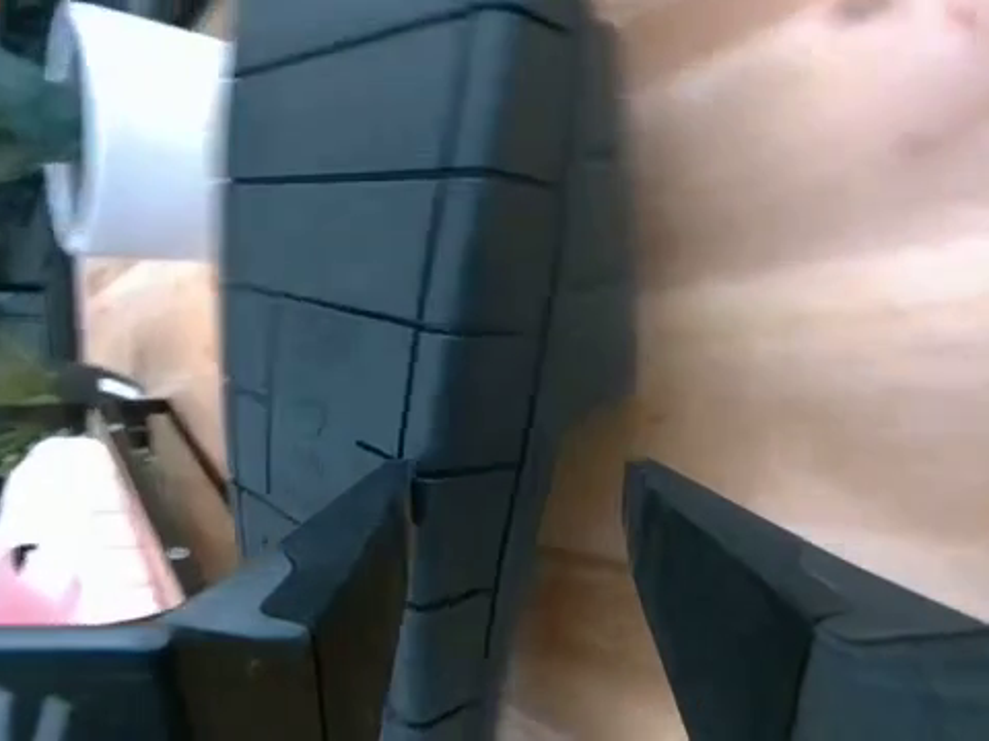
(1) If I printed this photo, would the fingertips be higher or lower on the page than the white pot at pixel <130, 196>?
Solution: lower
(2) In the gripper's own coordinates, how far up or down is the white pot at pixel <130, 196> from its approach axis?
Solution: up by 1.2 in
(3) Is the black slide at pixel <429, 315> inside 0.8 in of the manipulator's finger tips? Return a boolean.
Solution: false
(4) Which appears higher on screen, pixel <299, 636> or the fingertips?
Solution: the fingertips
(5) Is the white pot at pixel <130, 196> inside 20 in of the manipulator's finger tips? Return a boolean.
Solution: true
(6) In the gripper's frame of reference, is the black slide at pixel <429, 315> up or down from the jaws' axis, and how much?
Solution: up by 0.9 in
